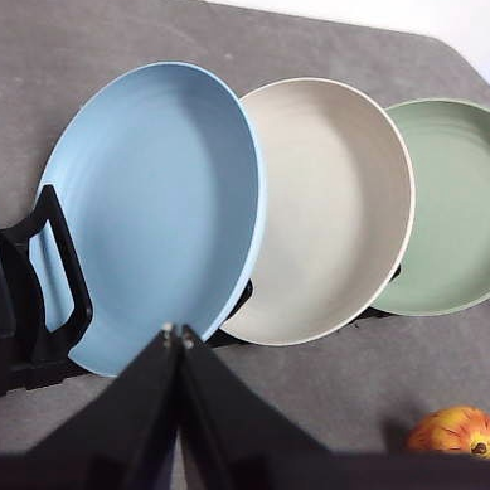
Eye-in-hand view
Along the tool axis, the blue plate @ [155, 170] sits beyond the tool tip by 10.3 in.
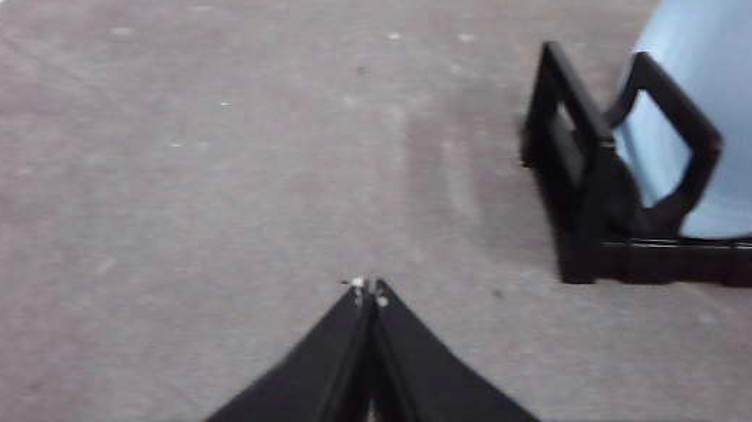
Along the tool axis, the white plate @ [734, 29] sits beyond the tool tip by 10.2 in.
